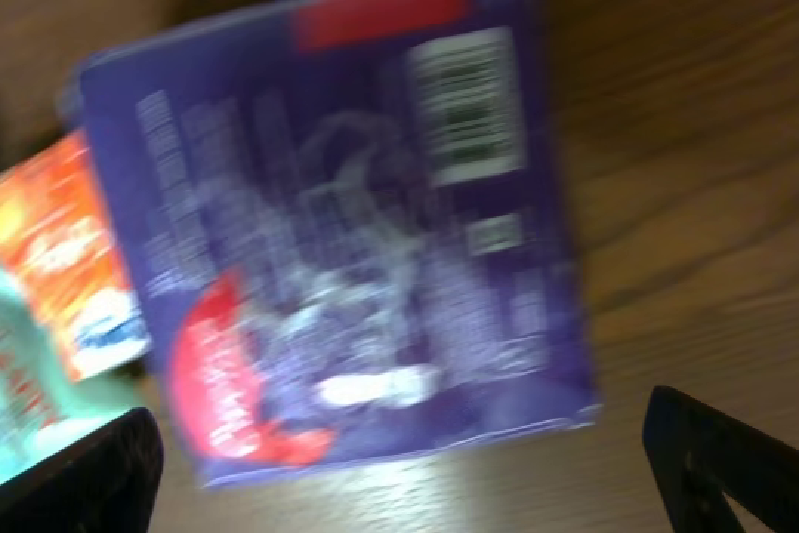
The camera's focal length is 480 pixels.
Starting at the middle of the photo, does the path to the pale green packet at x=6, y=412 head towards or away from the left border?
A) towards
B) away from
A
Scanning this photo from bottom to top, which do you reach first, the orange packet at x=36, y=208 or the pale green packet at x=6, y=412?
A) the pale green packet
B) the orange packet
A
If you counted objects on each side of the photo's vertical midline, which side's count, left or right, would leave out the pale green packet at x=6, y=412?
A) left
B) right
B
